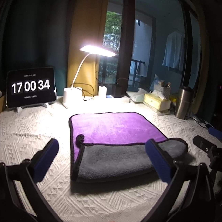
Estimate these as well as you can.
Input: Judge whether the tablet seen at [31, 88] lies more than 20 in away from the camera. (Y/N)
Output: N
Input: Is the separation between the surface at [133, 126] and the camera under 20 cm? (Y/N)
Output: N
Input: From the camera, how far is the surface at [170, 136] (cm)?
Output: 32.1 cm
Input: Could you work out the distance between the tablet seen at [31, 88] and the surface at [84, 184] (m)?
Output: 0.430 m
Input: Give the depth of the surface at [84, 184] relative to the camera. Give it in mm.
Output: 150 mm
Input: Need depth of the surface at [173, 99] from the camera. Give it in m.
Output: 0.659 m
